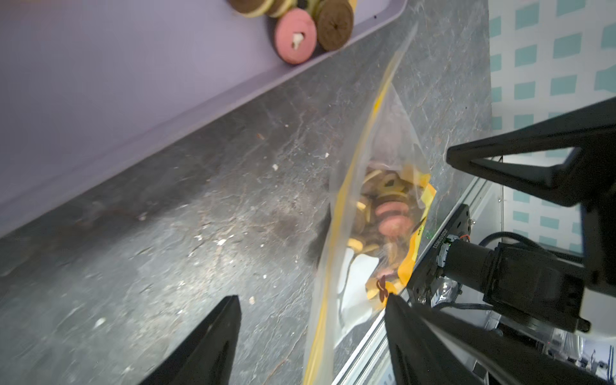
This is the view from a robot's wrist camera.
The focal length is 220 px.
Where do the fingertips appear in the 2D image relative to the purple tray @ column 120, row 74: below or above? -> below
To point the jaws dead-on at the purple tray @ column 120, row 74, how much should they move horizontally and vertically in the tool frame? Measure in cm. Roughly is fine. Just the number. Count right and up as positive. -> (-10, 9)
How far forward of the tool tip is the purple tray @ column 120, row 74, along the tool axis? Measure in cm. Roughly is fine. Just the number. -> 6
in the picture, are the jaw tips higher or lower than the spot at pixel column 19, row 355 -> higher
